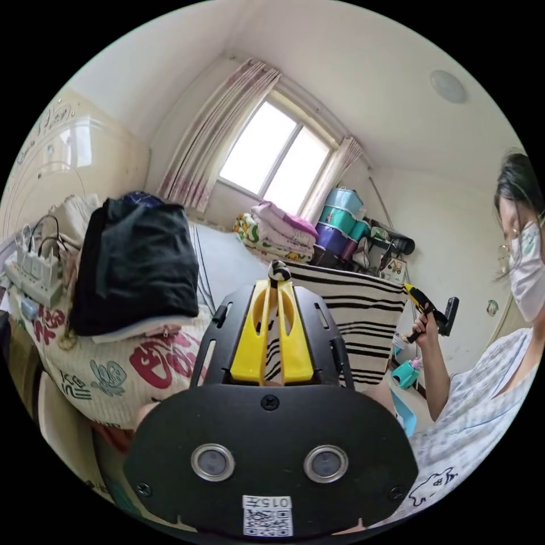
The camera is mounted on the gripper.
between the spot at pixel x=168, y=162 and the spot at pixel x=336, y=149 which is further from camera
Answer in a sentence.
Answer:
That would be the spot at pixel x=336, y=149.
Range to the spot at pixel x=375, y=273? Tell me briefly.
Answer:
Depth: 2.21 m.
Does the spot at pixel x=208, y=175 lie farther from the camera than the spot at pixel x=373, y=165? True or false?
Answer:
False.
